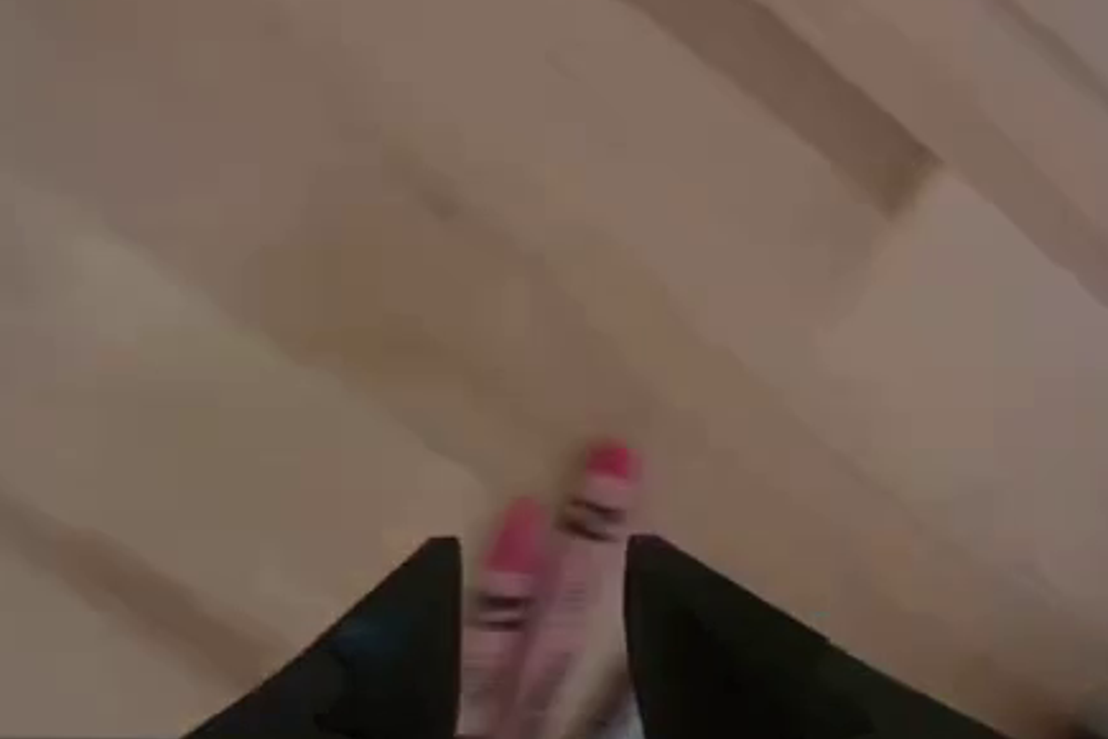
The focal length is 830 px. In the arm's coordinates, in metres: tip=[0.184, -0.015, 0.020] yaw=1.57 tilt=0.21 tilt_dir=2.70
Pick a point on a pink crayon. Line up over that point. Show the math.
Pink crayon: pixel (592, 528)
Going straight down, the gripper lands at: (515, 498)
Error right in the image ≈ 0.014 m
Error up in the image ≈ -0.005 m
Image right, in the arm's axes = (cos(yaw), sin(yaw)) = (cos(1.57), sin(1.57)) = (0.001, 1.000)
Image up, in the arm's axes = (-sin(yaw), cos(yaw)) = (-1.000, 0.001)
Move = error right · image right + error up · image up = 0.014 · (0.001, 1.000) + (-0.005) · (-1.000, 0.001) = (0.005, 0.014) m
New position = tip + move = (0.184, -0.015) + (0.005, 0.014) = (0.189, -0.001) m
Distance to move = √(0.005² + 0.014²) = 0.015 m
Lined up before the move (within 0.02 m)? 0.015 < 0.02, so yes
